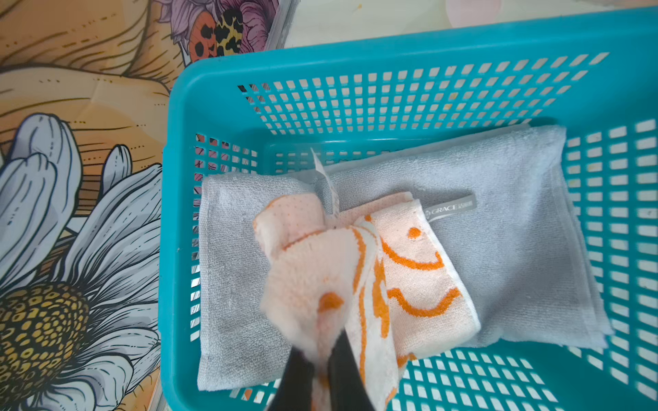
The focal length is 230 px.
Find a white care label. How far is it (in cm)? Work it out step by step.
Pixel: (462, 204)
Endpoints: (425, 215), (475, 200)
Apparent size = √((475 - 425)² + (215 - 200)²) = 52 px
Real size ≈ 4.5 cm
Distance from the camera = focal length · real size / apparent size = 230 · 4.5 / 52 = 19.9 cm
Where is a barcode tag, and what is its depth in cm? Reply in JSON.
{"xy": [316, 160], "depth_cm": 26.2}
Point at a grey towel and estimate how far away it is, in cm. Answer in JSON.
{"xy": [245, 350], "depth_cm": 18.7}
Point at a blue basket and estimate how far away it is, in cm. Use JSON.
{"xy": [357, 99], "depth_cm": 19.9}
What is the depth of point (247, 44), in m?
0.296
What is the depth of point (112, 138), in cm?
18.9
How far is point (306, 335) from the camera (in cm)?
7.7
